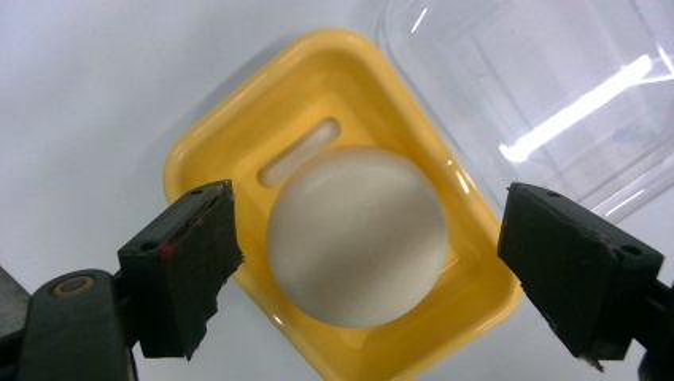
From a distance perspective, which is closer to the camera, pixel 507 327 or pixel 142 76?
pixel 142 76

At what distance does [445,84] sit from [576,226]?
0.314 feet

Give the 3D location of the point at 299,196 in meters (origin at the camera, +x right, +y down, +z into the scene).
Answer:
(-0.014, 0.002, 0.124)

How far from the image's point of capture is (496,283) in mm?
142

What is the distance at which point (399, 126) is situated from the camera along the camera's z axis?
12.7cm

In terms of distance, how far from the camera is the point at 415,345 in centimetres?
15.0

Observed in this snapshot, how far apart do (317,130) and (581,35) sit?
0.392 feet

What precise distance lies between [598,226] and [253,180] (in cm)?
12.0

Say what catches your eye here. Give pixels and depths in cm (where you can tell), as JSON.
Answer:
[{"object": "tray", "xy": [239, 159], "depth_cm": 14.6}, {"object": "ball", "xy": [356, 235], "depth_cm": 12.4}, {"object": "clear lid", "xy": [539, 88]}]

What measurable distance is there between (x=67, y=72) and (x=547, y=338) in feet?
0.865

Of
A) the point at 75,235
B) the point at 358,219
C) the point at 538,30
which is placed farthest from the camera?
the point at 75,235

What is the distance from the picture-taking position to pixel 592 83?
0.491ft

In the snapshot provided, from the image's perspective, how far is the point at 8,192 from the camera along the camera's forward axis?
0.532 ft

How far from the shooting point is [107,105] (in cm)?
15.3

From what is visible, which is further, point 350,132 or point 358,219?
point 350,132

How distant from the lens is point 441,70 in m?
0.149

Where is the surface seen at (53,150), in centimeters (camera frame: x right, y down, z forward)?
(-13.1, -1.9, 15.7)

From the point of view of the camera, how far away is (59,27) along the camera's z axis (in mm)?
146
